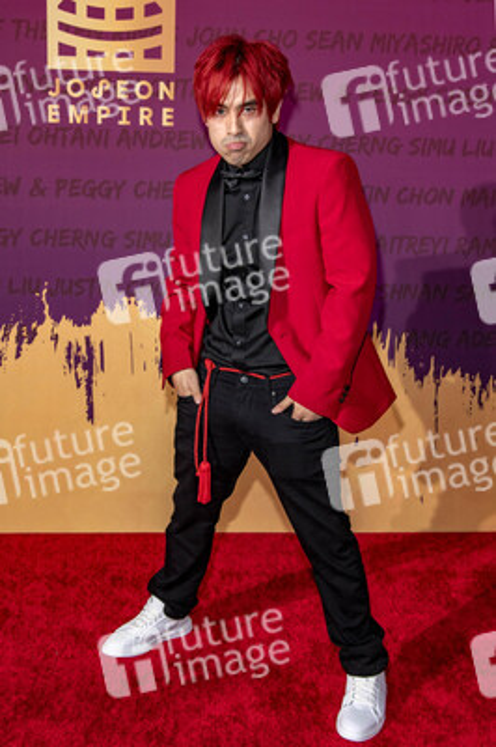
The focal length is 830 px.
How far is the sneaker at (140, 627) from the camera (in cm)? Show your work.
Edges: (104, 655), (161, 601)
Physical size parallel to the image plane ≈ 22.9 cm
Size in pixels = sqrt((161 - 104)^2 + (655 - 601)^2) = 79 px
Distance = focal length * physical size / size in pixels = 830 * 22.9 / 79 = 240.6 cm
